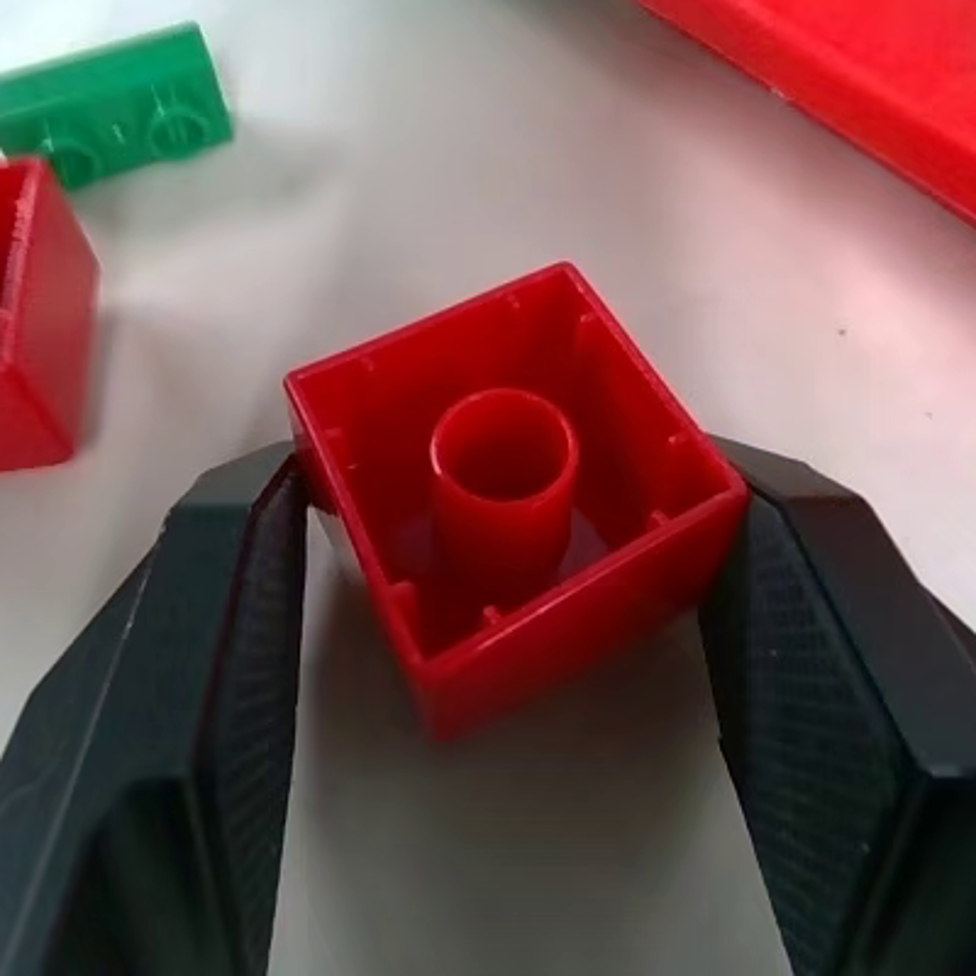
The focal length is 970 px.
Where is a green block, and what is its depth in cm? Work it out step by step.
Position in the image: (130, 103)
Endpoints: (89, 52), (122, 170)
Size in pixels = sqrt((122 - 89)^2 + (170 - 52)^2) = 123 px
Real size: about 1.7 cm
Distance = focal length * real size / size in pixels = 970 * 1.7 / 123 = 13.4 cm
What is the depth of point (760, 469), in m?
0.081
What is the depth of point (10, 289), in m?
0.101
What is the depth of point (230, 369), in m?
0.127
